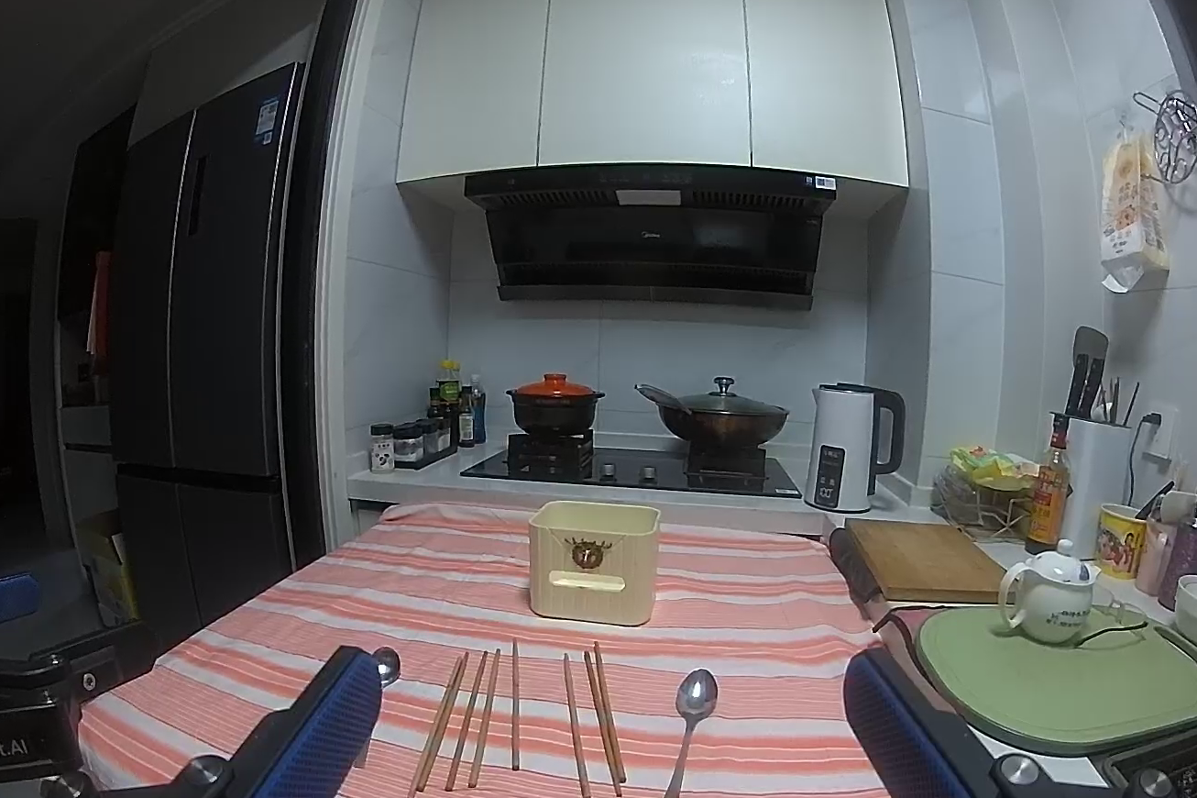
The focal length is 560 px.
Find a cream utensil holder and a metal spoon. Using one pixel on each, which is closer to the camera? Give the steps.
Cream utensil holder: pixel (591, 553), depth ≈ 69.3 cm
Metal spoon: pixel (698, 690), depth ≈ 53.1 cm
Comparison: 53.1 < 69.3
Closer to the camera: metal spoon
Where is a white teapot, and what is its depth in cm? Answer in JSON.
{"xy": [1055, 599], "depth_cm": 44.4}
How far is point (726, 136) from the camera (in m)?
1.093
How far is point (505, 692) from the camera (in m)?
0.546
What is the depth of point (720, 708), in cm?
52.8
